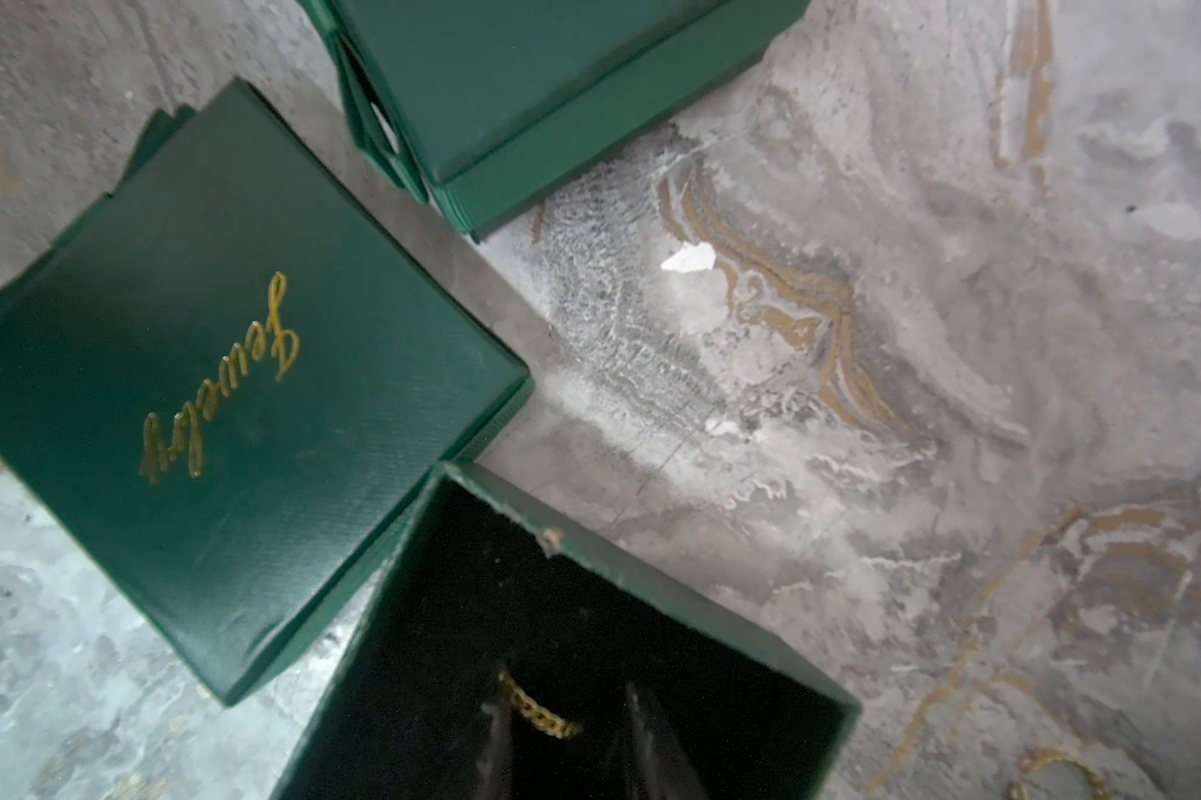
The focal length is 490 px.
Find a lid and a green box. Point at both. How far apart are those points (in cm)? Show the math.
Lid: at (225, 376), depth: about 9.7 cm
Green box: at (506, 90), depth: about 8.4 cm
Offset across the image: about 7.1 cm
Depth offset = 9.7 - 8.4 = 1.3 cm
Straight-line distance = sqrt(offset across the image^2 + depth offset^2) = sqrt(7.1^2 + 1.3^2) = 7.2 cm
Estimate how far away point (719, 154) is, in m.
0.12
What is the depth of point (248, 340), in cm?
9.7
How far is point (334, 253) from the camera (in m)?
0.10
